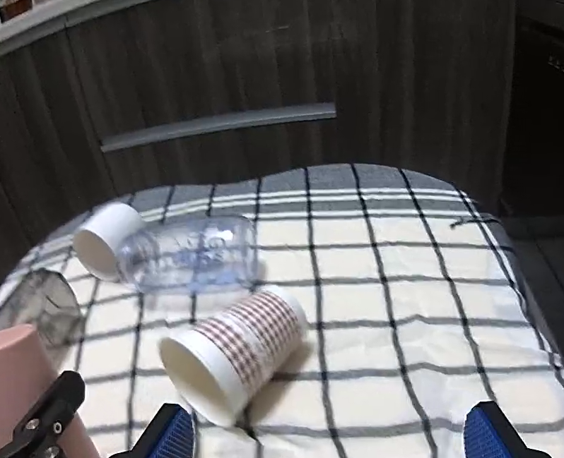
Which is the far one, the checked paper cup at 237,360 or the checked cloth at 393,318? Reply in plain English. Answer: Farther: the checked cloth
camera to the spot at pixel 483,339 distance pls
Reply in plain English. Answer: About 306 millimeters.
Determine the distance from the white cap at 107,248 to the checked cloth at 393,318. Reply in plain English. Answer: About 286 millimeters, straight-line.
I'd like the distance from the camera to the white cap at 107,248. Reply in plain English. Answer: I'd say 419 millimeters.
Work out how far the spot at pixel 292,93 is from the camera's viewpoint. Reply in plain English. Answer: 963 millimeters or so.
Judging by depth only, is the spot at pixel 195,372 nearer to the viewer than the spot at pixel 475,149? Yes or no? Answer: yes
